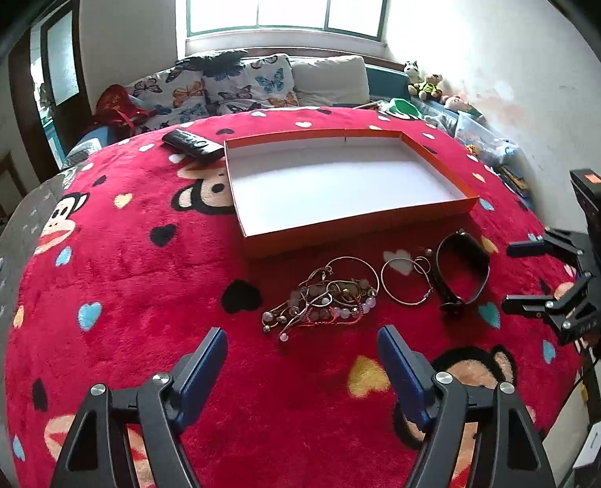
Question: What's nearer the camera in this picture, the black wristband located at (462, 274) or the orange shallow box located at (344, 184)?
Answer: black wristband

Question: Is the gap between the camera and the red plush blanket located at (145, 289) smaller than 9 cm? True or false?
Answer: False.

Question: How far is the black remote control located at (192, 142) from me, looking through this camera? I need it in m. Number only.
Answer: 0.329

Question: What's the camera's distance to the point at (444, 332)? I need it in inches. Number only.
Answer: 6.5

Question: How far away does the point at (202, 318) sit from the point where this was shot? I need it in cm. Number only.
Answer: 16.9

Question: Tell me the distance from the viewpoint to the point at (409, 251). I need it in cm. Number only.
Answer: 22.4

